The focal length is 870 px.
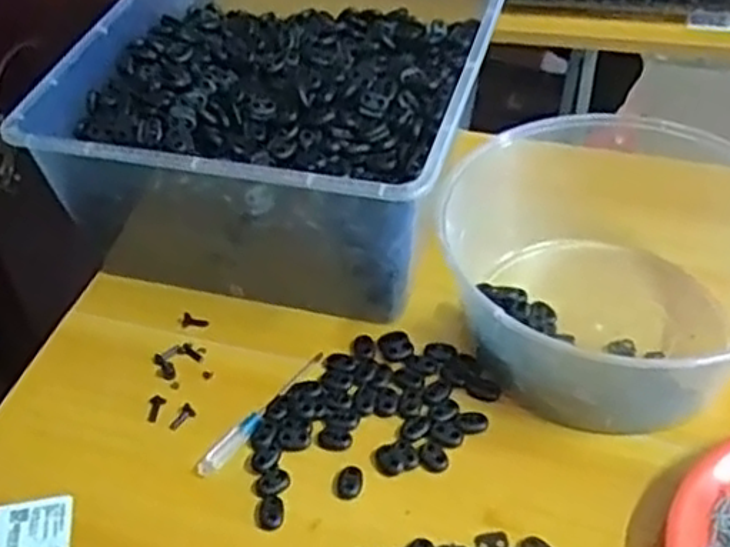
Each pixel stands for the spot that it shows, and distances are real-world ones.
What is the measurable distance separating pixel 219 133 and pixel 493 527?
1.092 ft

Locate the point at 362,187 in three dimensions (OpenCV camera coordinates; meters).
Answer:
(-0.002, -0.052, 0.532)

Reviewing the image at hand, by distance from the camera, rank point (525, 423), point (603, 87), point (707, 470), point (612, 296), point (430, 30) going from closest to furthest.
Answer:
point (707, 470) → point (525, 423) → point (612, 296) → point (430, 30) → point (603, 87)

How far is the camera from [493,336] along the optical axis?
56.9cm

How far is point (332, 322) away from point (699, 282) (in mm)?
265

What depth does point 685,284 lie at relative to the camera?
640 mm

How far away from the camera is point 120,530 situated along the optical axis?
52.4 centimetres

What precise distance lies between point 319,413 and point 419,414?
6.6 centimetres

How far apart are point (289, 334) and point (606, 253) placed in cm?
24.4

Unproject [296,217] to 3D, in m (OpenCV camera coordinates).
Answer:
(-0.046, -0.038, 0.591)

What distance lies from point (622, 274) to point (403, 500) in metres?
0.247

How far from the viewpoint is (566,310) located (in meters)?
0.636

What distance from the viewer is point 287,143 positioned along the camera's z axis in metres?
0.623

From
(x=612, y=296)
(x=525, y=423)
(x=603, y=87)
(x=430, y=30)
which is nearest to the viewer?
(x=525, y=423)

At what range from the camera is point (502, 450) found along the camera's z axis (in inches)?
21.76

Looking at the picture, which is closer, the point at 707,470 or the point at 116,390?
the point at 707,470

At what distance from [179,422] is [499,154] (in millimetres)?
285

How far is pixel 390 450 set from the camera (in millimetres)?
552

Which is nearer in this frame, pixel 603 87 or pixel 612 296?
pixel 612 296

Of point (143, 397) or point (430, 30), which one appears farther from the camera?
point (430, 30)

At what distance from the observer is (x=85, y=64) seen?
0.674 m

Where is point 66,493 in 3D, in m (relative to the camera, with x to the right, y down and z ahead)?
(-0.189, 0.140, 0.542)

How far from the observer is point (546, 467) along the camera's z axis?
545 millimetres
